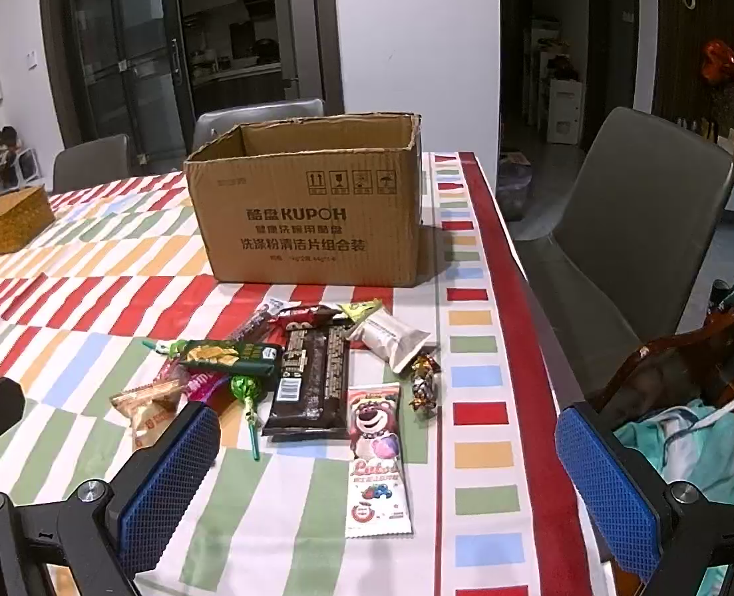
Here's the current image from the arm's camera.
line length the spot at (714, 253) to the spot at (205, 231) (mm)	2426
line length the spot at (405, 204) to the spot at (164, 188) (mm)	654
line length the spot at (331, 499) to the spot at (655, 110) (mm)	2645
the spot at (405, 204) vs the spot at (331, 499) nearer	spot at (331, 499)
